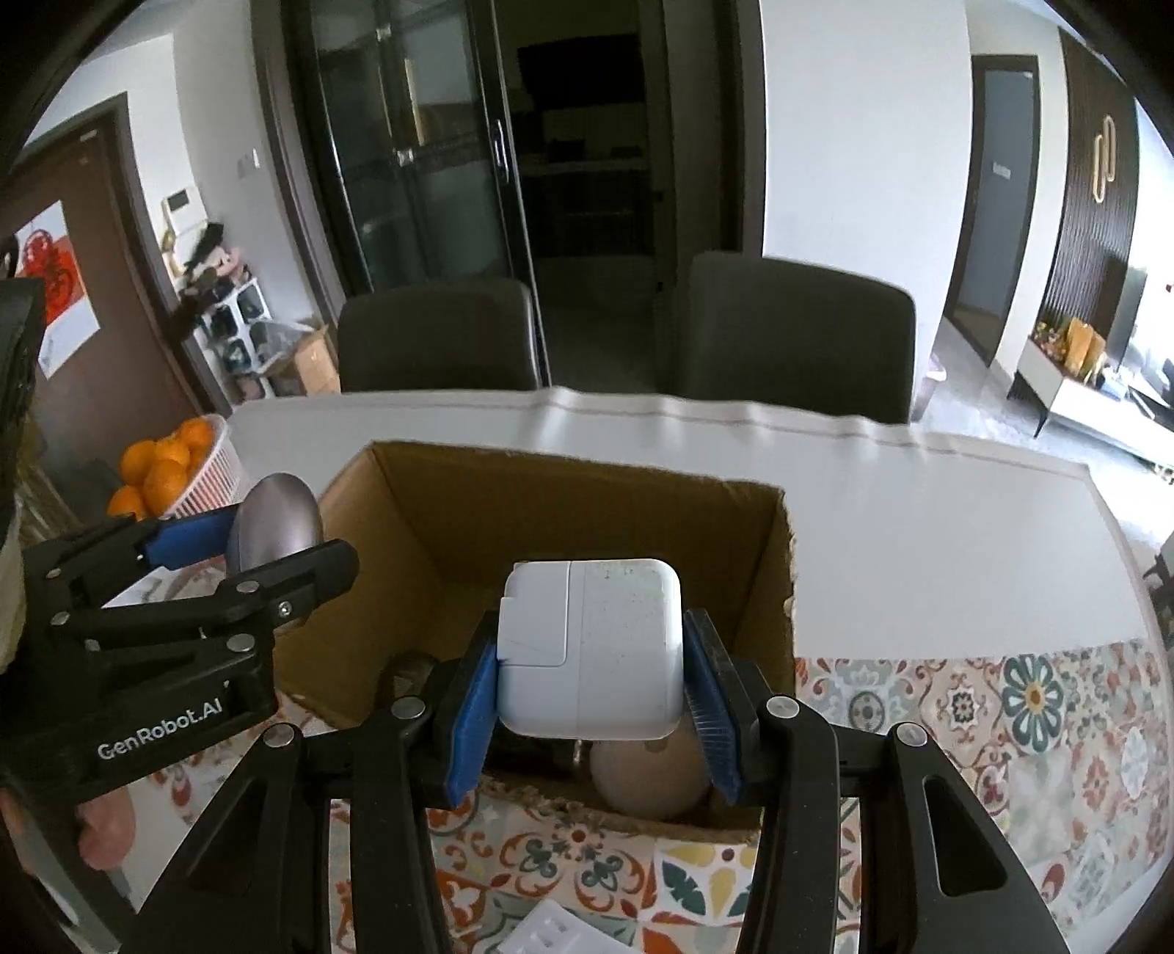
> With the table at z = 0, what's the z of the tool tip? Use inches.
7.1
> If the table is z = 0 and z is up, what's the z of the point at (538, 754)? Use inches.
0.8
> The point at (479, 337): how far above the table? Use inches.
1.8
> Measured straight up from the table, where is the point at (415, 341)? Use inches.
1.7
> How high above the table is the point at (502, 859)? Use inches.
0.0
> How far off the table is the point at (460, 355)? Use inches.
1.0
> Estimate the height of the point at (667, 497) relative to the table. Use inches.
5.6
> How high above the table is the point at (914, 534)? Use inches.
0.0
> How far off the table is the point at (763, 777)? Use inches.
8.7
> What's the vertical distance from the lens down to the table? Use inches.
11.8
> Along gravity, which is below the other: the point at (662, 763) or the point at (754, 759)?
point at (662, 763)
